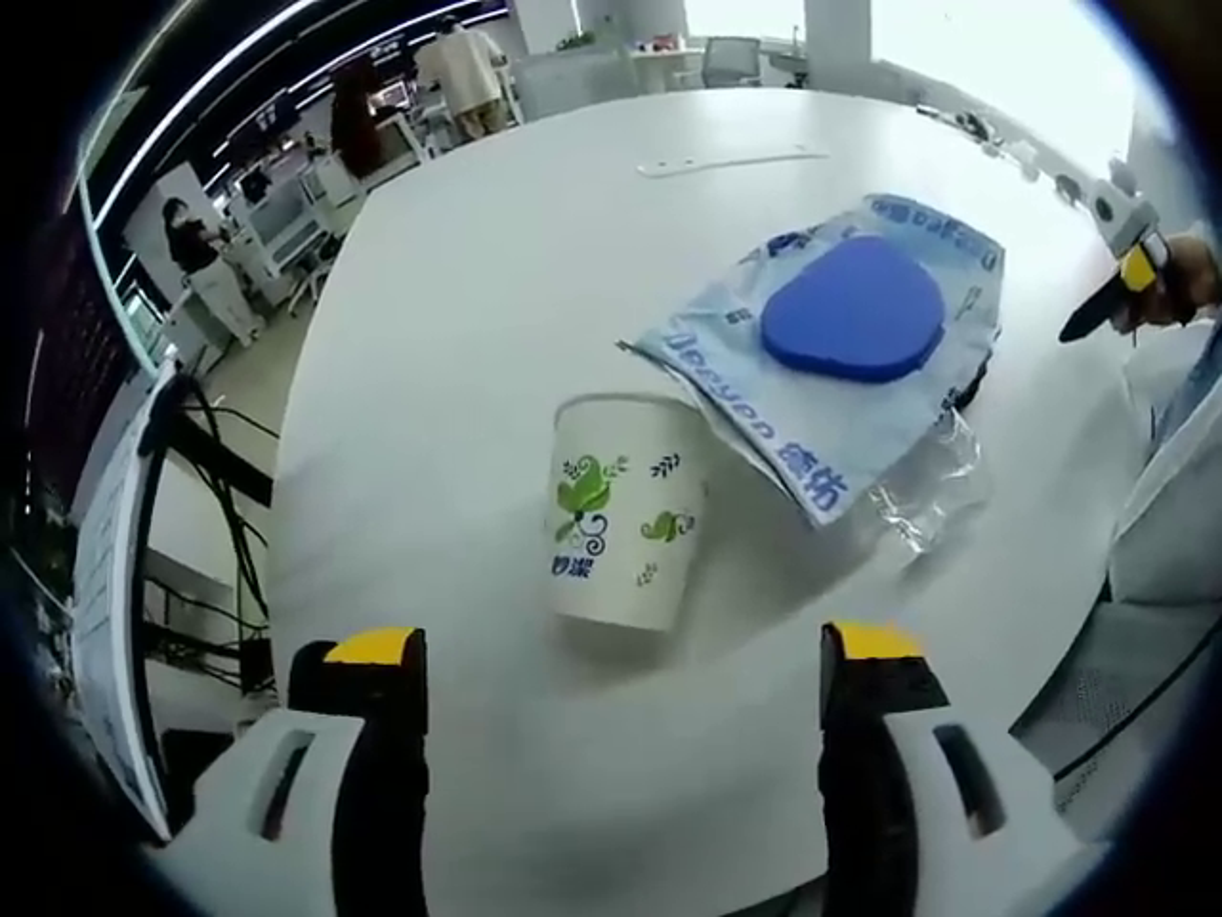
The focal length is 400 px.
Q1. Judging by the image, how wide do you think the paper cup is in mm?
A1. 55 mm.

